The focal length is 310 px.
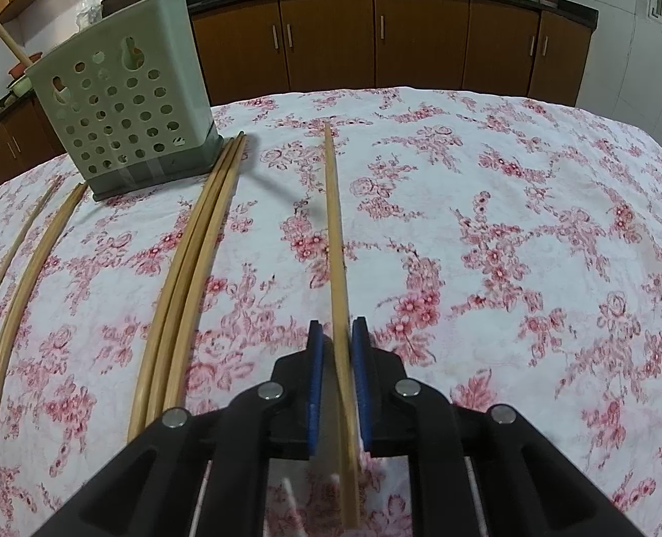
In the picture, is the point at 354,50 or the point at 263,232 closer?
the point at 263,232

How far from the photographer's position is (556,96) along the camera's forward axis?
44.79 inches

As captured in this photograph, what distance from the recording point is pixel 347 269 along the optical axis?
15.6 cm

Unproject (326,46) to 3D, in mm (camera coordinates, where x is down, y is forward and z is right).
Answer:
(-918, 1054, -22)

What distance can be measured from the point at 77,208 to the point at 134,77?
0.148 m

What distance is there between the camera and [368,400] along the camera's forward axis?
0.247 feet

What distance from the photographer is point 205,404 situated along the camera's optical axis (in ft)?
0.383

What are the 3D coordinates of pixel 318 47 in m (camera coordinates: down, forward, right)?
(-0.913, 1.059, -0.056)

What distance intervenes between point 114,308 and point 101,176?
5.37 inches

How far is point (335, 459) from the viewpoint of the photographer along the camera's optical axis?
0.101 m

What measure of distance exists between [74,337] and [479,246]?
9.57 inches

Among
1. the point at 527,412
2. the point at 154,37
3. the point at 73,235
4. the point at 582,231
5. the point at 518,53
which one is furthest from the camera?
the point at 518,53

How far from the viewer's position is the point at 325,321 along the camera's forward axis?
0.454 ft

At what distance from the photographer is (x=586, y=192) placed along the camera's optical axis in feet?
0.604

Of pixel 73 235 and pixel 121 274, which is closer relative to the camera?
pixel 121 274

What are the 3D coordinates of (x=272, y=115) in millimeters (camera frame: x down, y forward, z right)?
(-148, 275, -58)

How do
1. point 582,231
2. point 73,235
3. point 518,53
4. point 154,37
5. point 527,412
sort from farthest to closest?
point 518,53
point 73,235
point 582,231
point 154,37
point 527,412

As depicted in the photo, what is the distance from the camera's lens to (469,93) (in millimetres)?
302

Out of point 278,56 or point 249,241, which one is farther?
point 278,56

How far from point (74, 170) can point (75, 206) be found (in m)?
0.104

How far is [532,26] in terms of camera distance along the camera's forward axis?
0.869 meters

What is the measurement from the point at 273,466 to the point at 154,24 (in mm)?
239

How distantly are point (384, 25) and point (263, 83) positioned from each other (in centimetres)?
58.2
